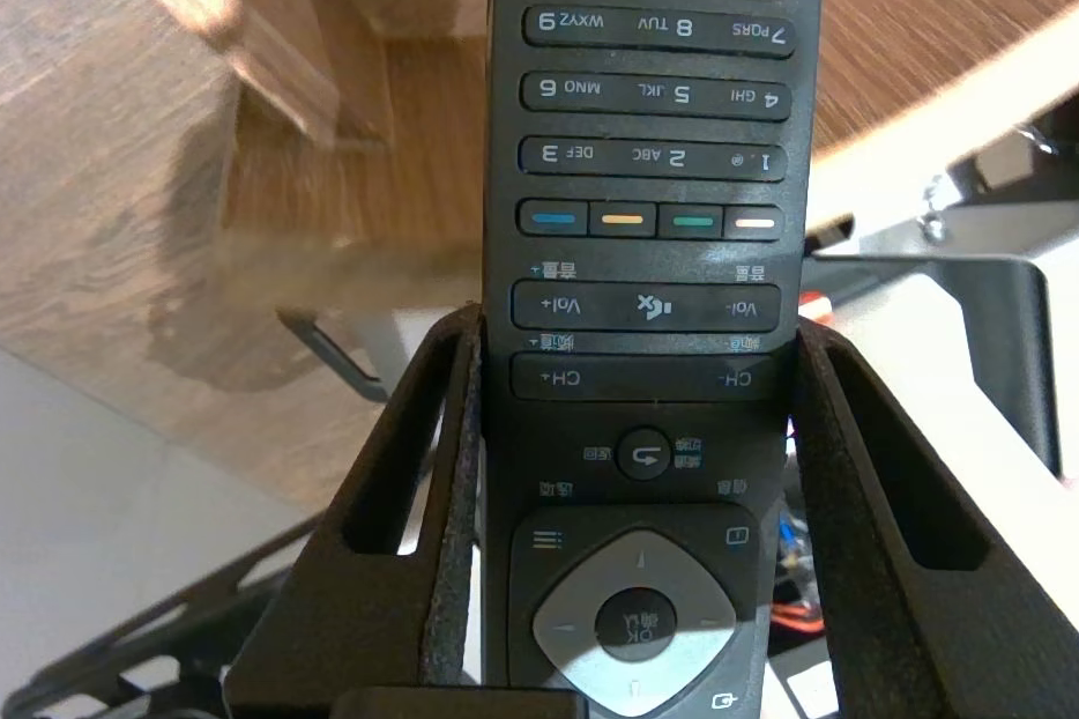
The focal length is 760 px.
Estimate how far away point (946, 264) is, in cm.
32.4
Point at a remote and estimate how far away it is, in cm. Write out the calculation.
Pixel: (647, 164)
Edges: (485, 340), (794, 347)
Apparent span = sqrt((794 - 485)**2 + (347 - 340)**2) = 309 px
Physical span ~ 4.4 cm
Depth = focal length * physical span / apparent span = 760 * 4.4 / 309 = 10.8 cm
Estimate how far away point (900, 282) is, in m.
0.328
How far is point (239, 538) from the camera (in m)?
1.056
